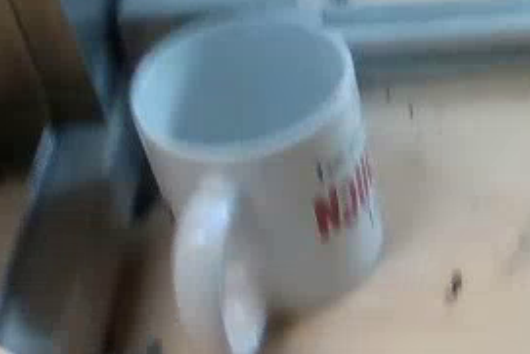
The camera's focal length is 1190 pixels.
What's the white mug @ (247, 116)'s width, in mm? 74
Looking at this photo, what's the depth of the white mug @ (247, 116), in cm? 47.4
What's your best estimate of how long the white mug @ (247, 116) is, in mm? 115
